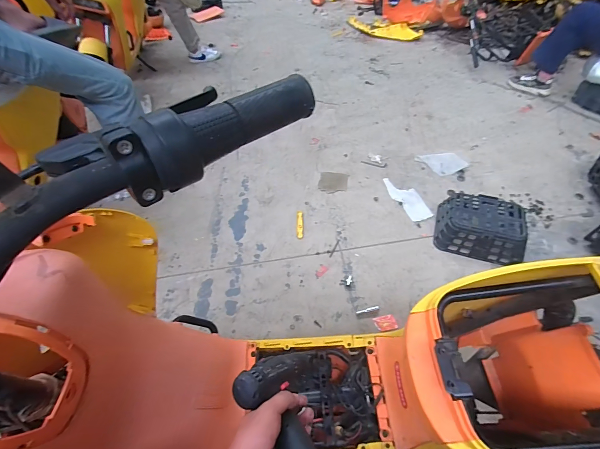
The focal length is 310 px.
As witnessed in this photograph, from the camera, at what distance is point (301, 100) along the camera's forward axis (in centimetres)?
26.0

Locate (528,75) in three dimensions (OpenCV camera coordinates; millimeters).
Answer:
(1480, -967, 2032)

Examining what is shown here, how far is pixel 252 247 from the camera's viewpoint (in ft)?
4.034

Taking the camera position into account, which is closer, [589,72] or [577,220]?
[577,220]

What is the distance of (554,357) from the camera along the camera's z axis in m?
0.544

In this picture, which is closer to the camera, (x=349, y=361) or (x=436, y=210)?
(x=349, y=361)

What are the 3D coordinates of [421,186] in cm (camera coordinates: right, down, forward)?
(56.2, -17.7, 145.5)

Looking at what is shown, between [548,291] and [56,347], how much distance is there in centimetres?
69.4

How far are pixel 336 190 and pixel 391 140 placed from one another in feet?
1.673

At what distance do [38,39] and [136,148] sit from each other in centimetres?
117.9

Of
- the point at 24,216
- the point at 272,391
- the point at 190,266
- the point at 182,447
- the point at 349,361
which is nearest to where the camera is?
the point at 24,216

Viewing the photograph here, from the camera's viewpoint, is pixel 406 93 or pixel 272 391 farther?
pixel 406 93

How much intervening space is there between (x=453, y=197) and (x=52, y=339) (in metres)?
1.278

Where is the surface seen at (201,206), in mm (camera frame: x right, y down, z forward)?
(-439, -81, 1393)

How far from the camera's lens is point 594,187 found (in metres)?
1.341

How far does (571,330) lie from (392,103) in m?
1.716

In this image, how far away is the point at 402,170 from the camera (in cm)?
152.6

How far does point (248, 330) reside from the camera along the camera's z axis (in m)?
1.005

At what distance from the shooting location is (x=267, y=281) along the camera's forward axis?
3.685 ft

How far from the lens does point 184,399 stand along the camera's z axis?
58.8 centimetres

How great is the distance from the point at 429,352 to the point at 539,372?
0.864 feet

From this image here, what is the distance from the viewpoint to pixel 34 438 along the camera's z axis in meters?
0.279

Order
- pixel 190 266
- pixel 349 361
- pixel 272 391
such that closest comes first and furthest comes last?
pixel 272 391 < pixel 349 361 < pixel 190 266
